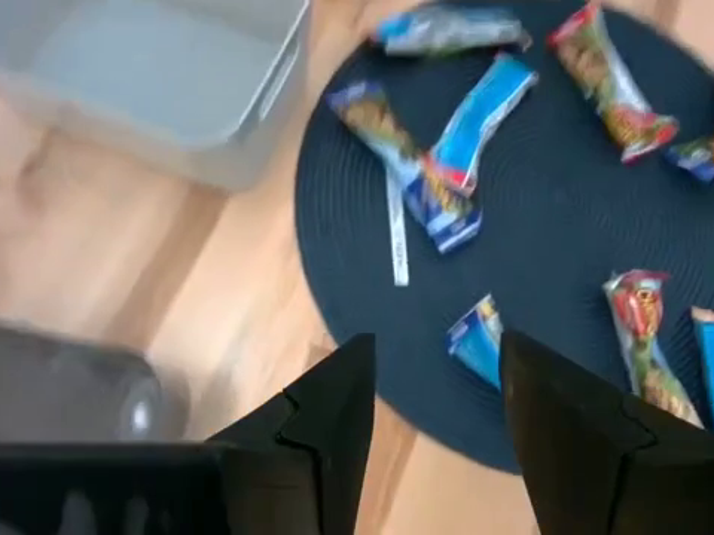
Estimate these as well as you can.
Check whether the distance from the camera to pixel (188, 287) is below 0.5 m.
Yes.
From this vantage point, how far off is pixel (214, 226)?
In camera coordinates, pixel (214, 226) has a depth of 0.333 m.
Which is closest to the camera between pixel (225, 135) and pixel (173, 351)?
Of pixel (173, 351) and pixel (225, 135), the one nearer the lens is pixel (225, 135).
Please tell me the depth of pixel (424, 158) as seen from the camera.
Looking through the camera, pixel (424, 158) is about 0.328 m away.
Can you tell how far pixel (528, 55) is from the camera?
As far as I can tell, pixel (528, 55) is 0.379 m from the camera.
Report the depth value at pixel (475, 140).
The estimated depth of pixel (475, 140) from the camera is 0.333 m.
From pixel (188, 287), how far is pixel (424, 158)?
Pixel (188, 287) and pixel (424, 158) are 0.179 m apart.
